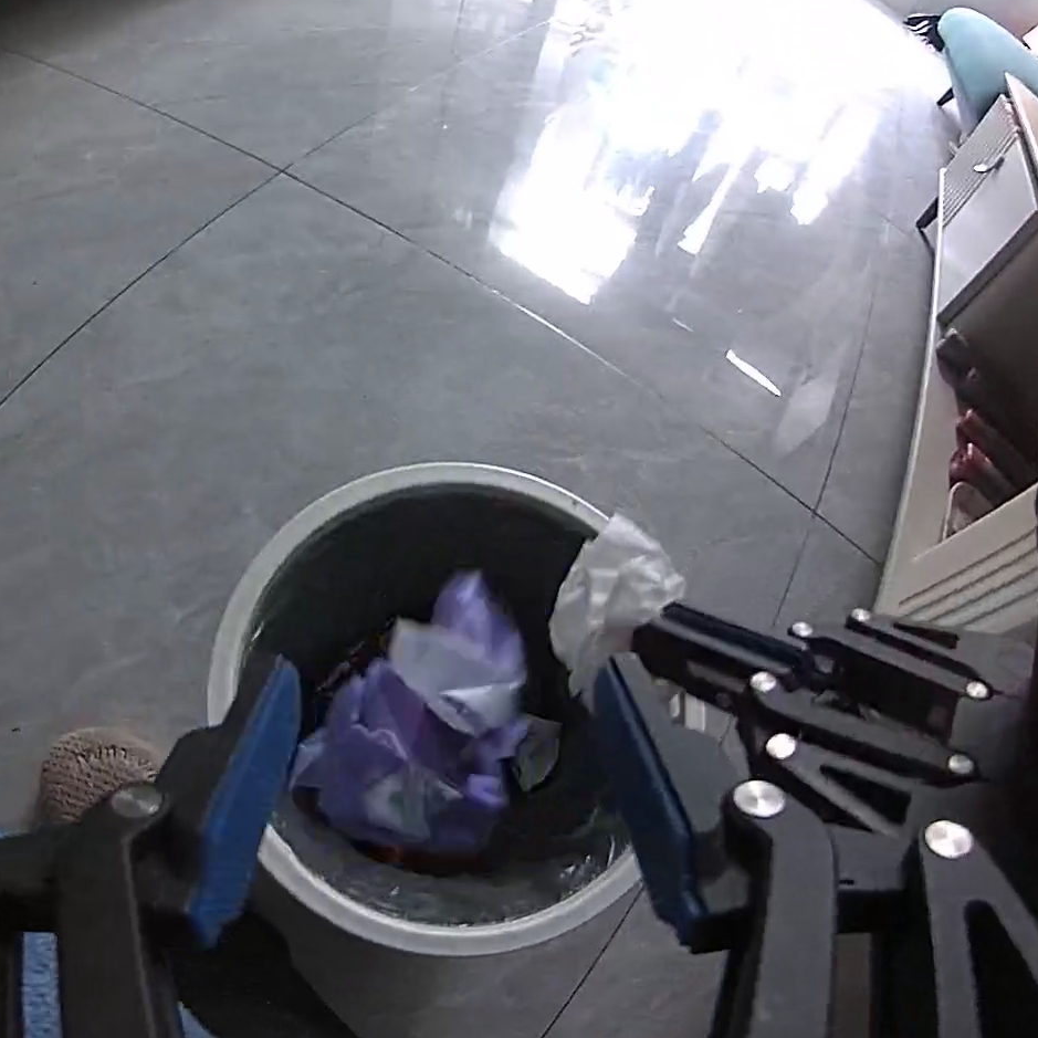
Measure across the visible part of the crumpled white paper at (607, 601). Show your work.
Actual size ≈ 5.0 cm
Edge pixels: (559, 659), (657, 542)
Apparent size = √((657 − 559)² + (659 − 542)²) = 153 px
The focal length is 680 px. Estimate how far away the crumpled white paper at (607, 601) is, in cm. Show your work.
Depth = focal length × actual size ÷ apparent size = 680 × 5.0 ÷ 153 = 22.2 cm
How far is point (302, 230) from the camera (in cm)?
76.8
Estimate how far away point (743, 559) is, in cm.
67.4
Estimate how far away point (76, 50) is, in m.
0.908
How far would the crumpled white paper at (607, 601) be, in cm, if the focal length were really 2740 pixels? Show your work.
Depth = focal length × actual size ÷ apparent size = 2740 × 5.0 ÷ 153 = 89.5 cm
